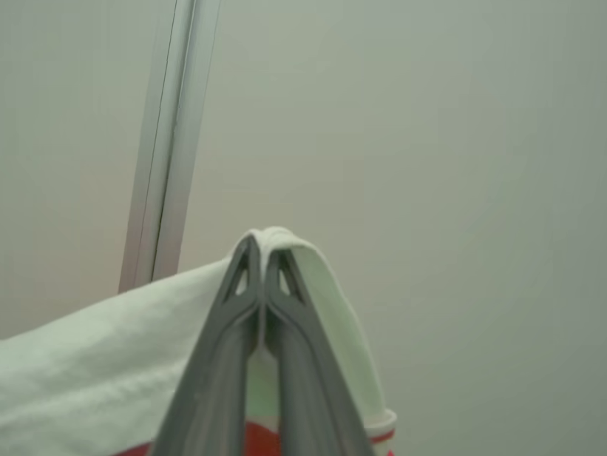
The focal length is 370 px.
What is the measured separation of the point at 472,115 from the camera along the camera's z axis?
441mm

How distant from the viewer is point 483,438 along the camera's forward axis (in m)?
0.456

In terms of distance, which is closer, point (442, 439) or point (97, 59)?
point (97, 59)

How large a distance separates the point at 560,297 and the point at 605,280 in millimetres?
62

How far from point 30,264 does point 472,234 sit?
1.751ft

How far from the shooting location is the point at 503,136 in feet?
1.458

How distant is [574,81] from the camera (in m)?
0.447

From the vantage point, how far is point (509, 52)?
17.31 inches

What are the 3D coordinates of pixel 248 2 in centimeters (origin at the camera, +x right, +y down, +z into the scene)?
(-6.5, -26.8, 42.1)

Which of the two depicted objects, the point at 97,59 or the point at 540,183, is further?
the point at 540,183

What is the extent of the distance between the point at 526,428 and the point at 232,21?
0.609 meters

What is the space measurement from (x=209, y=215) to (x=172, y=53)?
202 mm

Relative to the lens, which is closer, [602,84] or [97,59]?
[97,59]

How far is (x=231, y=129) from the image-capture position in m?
0.423

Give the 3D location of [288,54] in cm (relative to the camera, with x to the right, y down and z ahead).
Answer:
(-1.8, -20.5, 42.5)

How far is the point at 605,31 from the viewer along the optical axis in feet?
1.472

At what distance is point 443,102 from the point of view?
43.7cm

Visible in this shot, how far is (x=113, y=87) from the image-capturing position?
40.9 cm

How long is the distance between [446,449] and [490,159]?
355 mm

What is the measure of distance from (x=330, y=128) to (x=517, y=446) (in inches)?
17.76

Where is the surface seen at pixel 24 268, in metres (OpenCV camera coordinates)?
(-0.342, 0.049, 0.407)
